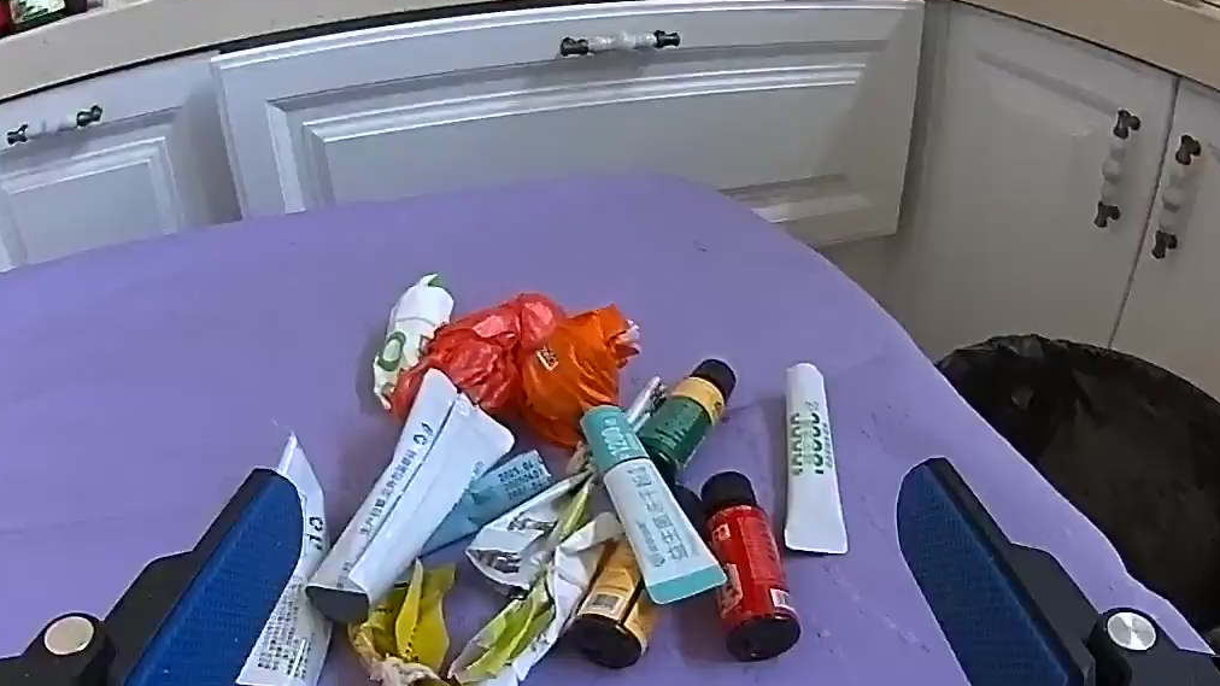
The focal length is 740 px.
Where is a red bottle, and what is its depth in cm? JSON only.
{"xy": [757, 611], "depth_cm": 20.0}
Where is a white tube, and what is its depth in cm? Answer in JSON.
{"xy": [811, 529], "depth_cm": 24.7}
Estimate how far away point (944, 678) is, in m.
0.189
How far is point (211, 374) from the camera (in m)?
0.348
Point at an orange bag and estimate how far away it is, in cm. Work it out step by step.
Location: (570, 373)
Edges: (545, 338), (609, 403)
Size in pixels = √((609 - 545)² + (403 - 338)²) = 91 px
Physical size ≈ 3.6 cm
Distance from the camera = focal length · physical size / size in pixels = 740 · 3.6 / 91 = 29.3 cm
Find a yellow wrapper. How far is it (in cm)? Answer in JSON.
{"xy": [403, 644], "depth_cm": 19.4}
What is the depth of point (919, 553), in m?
0.102
